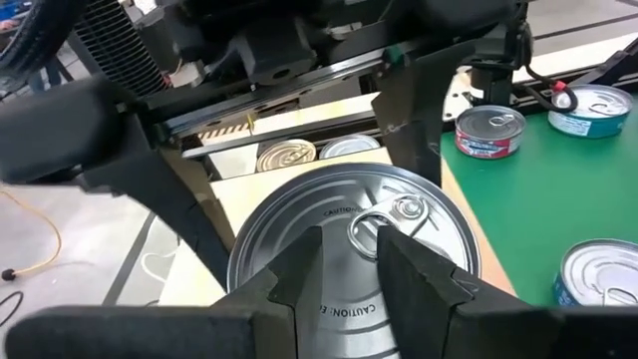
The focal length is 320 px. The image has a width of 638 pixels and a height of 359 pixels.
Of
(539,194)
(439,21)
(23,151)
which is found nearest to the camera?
(23,151)

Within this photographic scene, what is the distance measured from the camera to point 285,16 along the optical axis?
0.106 metres

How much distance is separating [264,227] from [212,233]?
0.061ft

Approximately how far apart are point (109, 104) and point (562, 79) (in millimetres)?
571

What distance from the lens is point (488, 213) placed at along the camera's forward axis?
0.336 m

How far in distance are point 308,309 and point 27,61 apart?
91 millimetres

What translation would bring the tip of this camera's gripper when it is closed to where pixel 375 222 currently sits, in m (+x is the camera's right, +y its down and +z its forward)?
(0.009, -0.005, 0.005)

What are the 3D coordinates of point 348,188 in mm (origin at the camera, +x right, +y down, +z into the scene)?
(10, 2, 124)

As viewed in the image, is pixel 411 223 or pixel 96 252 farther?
pixel 96 252

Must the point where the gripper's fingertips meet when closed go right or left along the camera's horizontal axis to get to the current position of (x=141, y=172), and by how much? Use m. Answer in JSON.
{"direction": "left", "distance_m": 0.065}

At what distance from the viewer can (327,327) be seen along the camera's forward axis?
98 millimetres

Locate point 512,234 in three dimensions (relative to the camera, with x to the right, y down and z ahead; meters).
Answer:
(0.187, 0.051, 0.313)

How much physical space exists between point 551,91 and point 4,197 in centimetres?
317.8

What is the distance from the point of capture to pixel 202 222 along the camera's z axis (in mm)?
113

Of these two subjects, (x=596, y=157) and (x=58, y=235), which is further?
(x=58, y=235)

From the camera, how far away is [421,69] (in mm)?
113

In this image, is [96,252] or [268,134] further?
[96,252]

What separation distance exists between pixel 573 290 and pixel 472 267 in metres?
0.201

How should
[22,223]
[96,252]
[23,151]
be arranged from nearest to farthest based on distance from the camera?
[23,151], [96,252], [22,223]

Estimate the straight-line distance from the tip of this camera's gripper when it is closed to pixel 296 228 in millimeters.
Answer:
22

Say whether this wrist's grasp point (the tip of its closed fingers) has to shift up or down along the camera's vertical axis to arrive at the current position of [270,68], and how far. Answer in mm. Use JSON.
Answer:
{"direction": "up", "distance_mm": 56}

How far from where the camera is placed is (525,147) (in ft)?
1.289

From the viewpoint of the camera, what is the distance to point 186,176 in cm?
11.3

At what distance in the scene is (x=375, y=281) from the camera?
10.4cm

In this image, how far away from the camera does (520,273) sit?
11.20 inches

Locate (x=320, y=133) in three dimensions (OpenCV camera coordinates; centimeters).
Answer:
(-0.2, -7.3, 47.8)

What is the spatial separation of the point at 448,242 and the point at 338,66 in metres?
0.077
